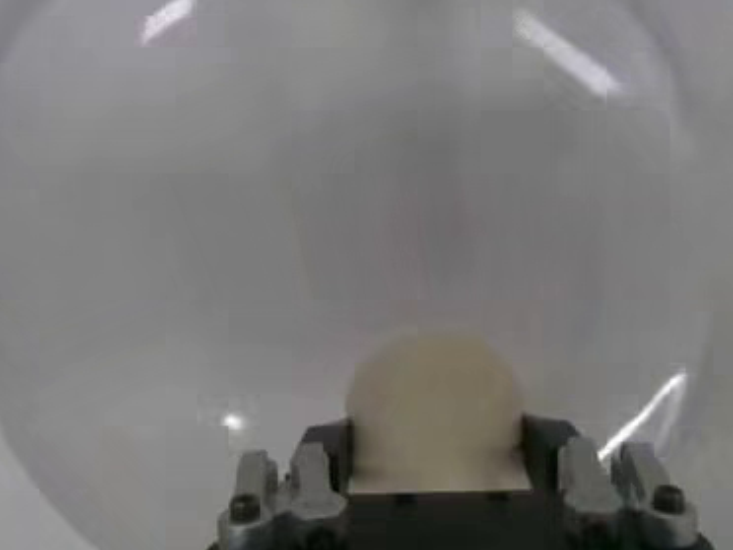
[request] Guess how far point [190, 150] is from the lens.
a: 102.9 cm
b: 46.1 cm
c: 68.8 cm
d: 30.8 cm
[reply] d
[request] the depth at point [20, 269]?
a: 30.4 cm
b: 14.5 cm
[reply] a
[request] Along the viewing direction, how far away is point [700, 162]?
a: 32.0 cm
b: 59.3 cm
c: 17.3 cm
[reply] a
